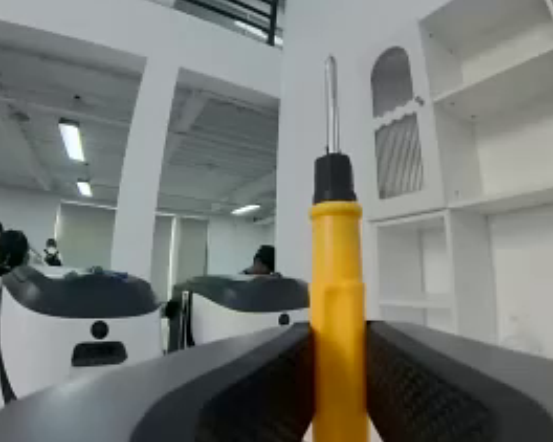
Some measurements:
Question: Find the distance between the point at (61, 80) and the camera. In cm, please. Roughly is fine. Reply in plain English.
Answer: Roughly 234 cm.

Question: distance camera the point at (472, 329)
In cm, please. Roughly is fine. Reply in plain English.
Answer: The depth is 72 cm.

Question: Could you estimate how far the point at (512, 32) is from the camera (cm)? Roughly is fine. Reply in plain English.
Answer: 72 cm from the camera.

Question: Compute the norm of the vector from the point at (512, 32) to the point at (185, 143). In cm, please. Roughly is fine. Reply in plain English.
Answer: approx 339 cm

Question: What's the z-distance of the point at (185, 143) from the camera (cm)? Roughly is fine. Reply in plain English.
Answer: Its depth is about 358 cm.

